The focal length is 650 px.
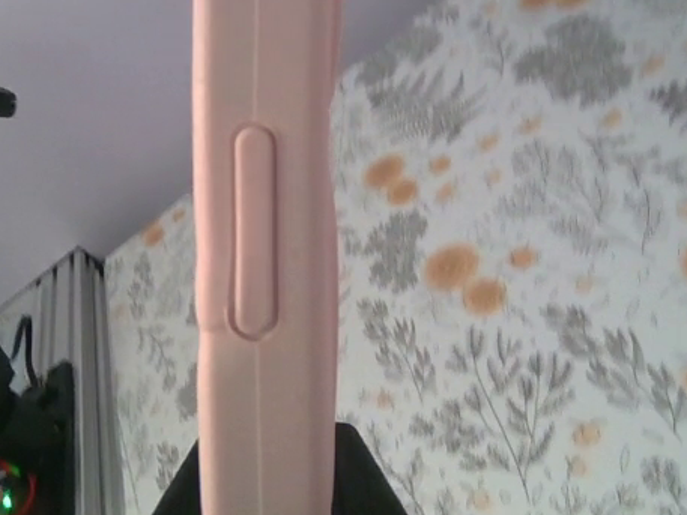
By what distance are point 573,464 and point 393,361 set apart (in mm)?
140

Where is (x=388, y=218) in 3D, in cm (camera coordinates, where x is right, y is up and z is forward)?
(3.7, 3.4, 55.9)

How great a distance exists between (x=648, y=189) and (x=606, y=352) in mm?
123

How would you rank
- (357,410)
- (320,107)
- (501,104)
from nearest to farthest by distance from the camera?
(320,107) → (357,410) → (501,104)

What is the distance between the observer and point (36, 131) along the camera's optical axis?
0.725 m

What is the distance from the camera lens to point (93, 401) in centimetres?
60.9

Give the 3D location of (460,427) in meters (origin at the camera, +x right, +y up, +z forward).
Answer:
(0.070, -0.103, 0.406)

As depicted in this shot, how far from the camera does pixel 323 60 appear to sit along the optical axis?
2.09 inches

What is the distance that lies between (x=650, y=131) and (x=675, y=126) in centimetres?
1.6

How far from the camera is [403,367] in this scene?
0.455 meters

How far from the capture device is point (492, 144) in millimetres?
549

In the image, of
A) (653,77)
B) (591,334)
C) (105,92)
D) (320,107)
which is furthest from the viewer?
(105,92)

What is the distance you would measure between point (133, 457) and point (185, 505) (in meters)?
0.515

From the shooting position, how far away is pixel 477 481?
0.381 metres

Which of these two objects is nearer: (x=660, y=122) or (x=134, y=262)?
(x=660, y=122)

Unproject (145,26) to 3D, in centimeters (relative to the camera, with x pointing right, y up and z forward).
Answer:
(-22.5, 26.2, 70.2)

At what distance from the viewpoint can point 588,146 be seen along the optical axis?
1.622ft

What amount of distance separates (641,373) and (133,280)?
52.6 centimetres

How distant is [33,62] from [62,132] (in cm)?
8.9

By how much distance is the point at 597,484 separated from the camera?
1.145 ft

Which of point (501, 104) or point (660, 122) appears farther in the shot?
point (501, 104)

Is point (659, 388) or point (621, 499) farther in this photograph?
point (659, 388)

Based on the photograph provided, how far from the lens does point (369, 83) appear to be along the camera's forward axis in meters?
0.711
